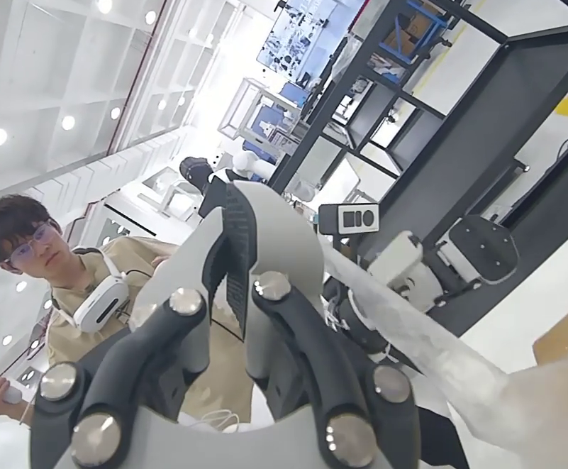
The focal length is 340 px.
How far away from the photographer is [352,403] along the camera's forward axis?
0.226 feet

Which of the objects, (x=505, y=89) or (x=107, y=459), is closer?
(x=107, y=459)

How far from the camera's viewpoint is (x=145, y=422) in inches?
2.52

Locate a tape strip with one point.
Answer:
(435, 355)

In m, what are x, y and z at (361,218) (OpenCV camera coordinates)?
(0.081, -0.011, 0.395)

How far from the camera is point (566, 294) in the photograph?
57.4cm

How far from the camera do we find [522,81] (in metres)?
0.780

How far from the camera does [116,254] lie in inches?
37.58

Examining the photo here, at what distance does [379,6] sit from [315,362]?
76.5cm

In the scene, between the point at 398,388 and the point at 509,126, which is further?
the point at 509,126

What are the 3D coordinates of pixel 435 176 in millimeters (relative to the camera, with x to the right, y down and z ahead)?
(375, -134, 911)

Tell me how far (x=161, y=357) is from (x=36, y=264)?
97.4cm

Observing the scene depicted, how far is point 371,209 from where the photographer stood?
1.321 feet

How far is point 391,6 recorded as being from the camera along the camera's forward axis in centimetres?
61.2

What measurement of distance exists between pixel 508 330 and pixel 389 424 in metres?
0.678

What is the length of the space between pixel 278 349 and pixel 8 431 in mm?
451

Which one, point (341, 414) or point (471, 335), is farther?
point (471, 335)

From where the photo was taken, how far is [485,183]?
72.9cm
